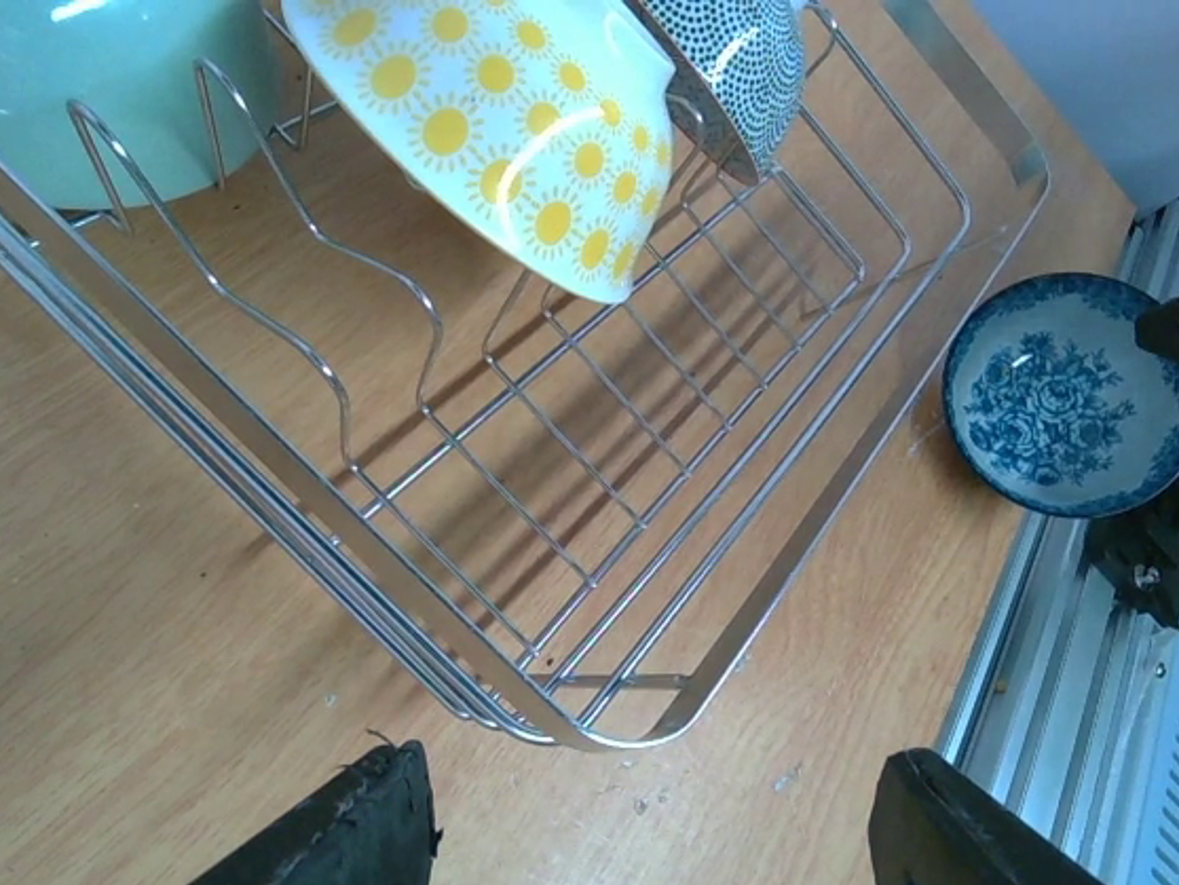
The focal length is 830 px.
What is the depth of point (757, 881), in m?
0.29
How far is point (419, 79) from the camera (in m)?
0.19
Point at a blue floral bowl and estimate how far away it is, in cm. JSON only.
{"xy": [1068, 417], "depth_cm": 42.6}
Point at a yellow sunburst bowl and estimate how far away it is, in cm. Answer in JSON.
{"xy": [518, 110], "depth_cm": 19.6}
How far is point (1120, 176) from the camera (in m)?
0.68
